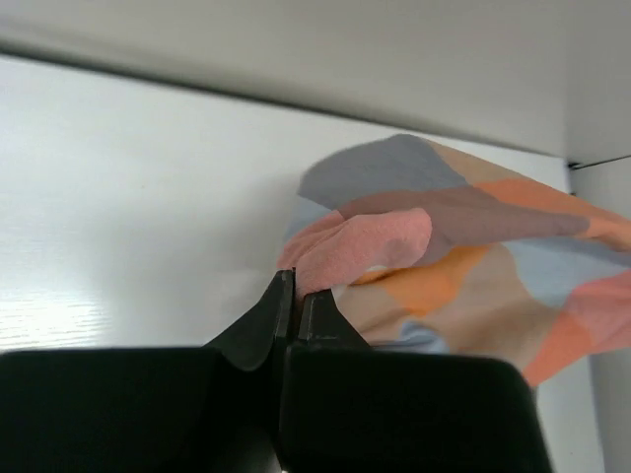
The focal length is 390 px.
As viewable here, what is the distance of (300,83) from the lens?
0.425 metres

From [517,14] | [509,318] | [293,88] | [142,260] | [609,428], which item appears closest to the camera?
[509,318]

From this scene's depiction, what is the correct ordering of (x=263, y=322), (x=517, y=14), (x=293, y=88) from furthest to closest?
(x=293, y=88) → (x=517, y=14) → (x=263, y=322)

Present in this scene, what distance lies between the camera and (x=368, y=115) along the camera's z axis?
0.517 m

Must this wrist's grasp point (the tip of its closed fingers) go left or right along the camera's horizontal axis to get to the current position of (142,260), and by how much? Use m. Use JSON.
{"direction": "left", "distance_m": 0.160}

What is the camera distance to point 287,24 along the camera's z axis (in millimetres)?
323

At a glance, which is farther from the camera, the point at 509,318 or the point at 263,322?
the point at 509,318

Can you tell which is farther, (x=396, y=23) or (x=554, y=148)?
(x=554, y=148)

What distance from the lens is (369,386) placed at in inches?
1.26

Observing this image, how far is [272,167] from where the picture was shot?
44.6 centimetres

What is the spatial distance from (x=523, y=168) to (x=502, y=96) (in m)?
0.255

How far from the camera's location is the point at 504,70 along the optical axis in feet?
1.323

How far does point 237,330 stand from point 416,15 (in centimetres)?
32.0

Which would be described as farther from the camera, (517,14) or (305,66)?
(305,66)

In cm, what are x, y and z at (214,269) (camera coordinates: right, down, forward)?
(-10.4, 3.0, 40.0)

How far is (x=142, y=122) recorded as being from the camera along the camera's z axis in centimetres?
38.5

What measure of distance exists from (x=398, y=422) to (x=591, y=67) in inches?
19.75

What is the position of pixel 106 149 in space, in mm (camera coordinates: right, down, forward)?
(-199, -87, 367)

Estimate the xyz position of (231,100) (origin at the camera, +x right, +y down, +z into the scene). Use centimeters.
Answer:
(-9.5, -15.7, 43.3)

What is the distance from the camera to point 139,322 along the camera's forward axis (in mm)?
362

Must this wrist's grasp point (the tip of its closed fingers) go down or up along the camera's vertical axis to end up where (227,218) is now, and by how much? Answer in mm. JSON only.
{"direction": "up", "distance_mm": 40}

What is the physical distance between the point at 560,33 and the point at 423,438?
0.424 m

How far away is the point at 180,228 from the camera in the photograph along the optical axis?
1.277ft

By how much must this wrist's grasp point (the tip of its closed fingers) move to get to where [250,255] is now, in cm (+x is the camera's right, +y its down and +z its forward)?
(-6.4, 0.0, 27.0)

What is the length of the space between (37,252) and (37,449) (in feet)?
1.226

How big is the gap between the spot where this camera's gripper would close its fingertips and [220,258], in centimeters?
27.1
